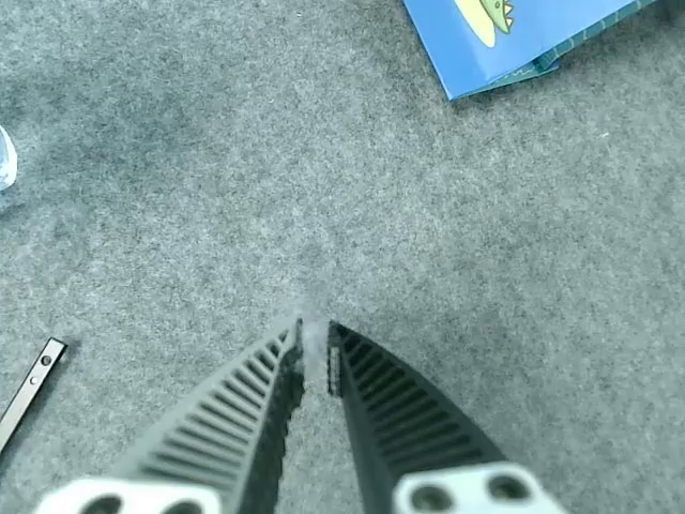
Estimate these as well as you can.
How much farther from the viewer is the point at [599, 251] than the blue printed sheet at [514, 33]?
Roughly 4.2 cm
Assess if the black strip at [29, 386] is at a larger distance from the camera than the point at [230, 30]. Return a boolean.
False
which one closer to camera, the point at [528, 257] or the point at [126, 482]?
The point at [126, 482]
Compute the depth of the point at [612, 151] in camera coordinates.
Roughly 26.8 cm
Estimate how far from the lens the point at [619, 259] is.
Roughly 25.9 cm
